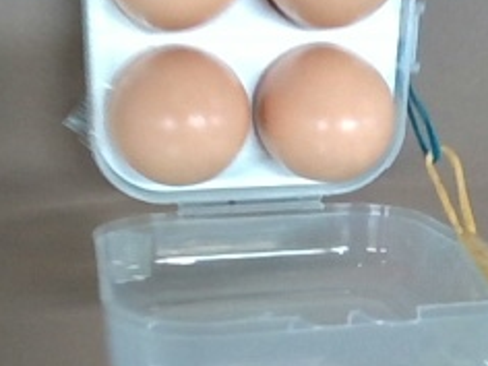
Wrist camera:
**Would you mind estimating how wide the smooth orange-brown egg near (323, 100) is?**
~4.3 centimetres

